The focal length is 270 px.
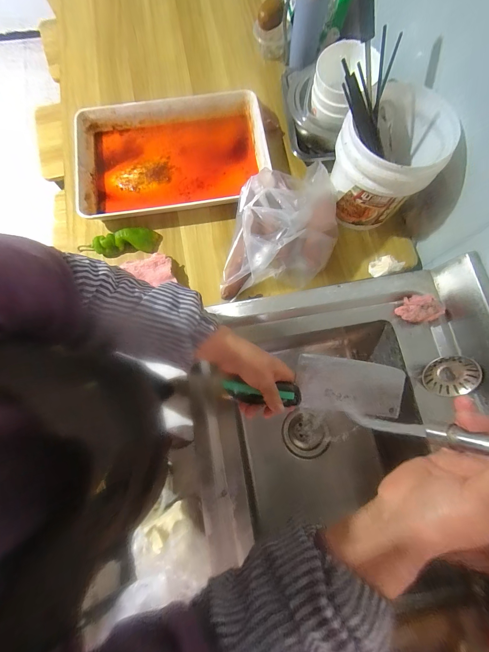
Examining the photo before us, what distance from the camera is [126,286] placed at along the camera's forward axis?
0.961ft

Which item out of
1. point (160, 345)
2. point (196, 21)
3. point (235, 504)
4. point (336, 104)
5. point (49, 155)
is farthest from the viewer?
point (49, 155)

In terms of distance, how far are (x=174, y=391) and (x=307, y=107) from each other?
943 millimetres

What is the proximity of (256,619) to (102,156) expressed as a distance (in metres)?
0.71

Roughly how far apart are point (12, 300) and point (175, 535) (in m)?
0.75

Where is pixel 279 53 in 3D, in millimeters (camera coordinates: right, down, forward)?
(75, -582, 565)

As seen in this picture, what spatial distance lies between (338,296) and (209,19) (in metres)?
0.74

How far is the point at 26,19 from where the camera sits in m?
1.29

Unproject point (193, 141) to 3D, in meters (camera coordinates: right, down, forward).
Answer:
(-0.102, -0.369, 0.529)

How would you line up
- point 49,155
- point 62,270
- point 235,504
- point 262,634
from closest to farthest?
point 262,634 < point 62,270 < point 235,504 < point 49,155

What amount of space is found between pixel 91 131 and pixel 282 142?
387 mm

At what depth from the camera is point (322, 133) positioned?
484 mm

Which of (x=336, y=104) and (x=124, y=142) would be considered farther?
(x=124, y=142)

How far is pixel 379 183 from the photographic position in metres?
0.39

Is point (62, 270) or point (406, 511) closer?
point (406, 511)

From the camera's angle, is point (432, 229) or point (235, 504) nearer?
point (235, 504)

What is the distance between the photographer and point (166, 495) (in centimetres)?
84.5

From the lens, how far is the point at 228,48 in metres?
0.63

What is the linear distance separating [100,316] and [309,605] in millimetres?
311

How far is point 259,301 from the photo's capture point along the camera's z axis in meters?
0.44

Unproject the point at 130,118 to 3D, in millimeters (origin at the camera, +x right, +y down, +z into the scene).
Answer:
(-226, -412, 527)

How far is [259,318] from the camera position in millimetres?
442

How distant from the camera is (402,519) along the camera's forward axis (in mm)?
206
